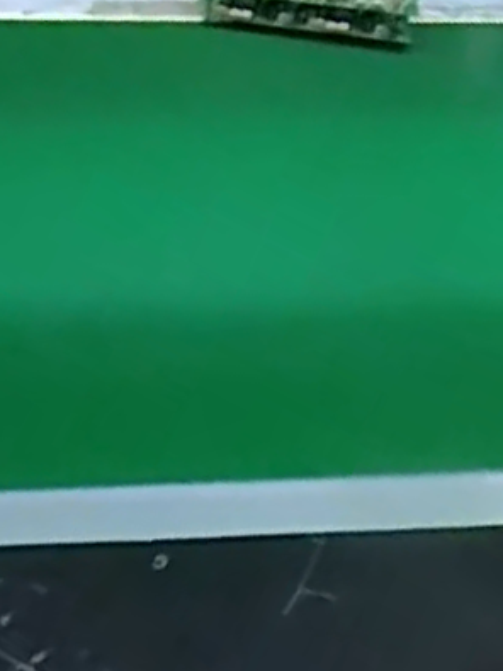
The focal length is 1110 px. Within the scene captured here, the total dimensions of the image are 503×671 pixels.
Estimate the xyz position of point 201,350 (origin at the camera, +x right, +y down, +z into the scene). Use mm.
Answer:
(-45, 13, 992)

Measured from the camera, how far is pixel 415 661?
518mm

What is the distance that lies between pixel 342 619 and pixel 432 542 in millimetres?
62

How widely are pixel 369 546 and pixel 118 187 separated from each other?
0.471 metres

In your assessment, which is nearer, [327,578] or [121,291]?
[327,578]

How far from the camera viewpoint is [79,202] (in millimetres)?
912

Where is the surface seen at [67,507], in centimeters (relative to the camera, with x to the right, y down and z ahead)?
(-9.0, 8.3, 54.0)

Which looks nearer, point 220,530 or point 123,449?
point 220,530

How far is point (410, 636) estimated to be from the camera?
52.3 centimetres

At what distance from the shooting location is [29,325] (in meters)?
0.919

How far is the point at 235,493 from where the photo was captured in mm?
560

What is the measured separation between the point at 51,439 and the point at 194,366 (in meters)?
0.142

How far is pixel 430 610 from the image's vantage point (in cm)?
53.2

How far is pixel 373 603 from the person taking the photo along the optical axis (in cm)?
52.8

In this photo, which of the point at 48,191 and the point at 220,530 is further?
the point at 48,191

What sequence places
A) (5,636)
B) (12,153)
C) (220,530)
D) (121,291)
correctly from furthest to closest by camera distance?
(121,291) > (12,153) > (220,530) > (5,636)

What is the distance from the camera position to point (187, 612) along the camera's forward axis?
1.672ft

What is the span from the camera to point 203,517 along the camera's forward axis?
54.5 cm

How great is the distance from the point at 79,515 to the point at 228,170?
48.3 cm

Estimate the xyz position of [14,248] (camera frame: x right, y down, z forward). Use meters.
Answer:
(-0.194, -0.071, 0.891)

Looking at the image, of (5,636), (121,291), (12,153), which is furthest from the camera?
(121,291)

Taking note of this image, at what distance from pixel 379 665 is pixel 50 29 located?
55.4 centimetres

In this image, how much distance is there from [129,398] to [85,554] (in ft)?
1.519
